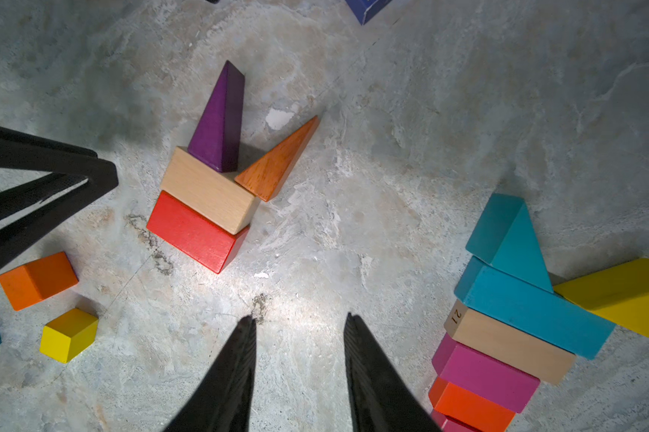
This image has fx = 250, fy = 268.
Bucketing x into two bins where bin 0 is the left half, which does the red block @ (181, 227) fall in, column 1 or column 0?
column 0

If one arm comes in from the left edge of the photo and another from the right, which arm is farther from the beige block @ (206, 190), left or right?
right

